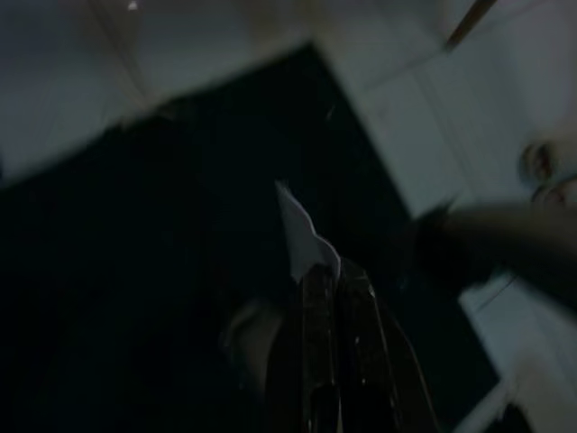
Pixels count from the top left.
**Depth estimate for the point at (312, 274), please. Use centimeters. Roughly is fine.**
9 cm

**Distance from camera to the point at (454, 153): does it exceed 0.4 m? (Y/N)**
Y

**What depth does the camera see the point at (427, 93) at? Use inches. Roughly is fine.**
35 in

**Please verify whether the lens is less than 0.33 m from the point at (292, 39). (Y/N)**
N

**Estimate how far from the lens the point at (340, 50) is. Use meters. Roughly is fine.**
0.84 m

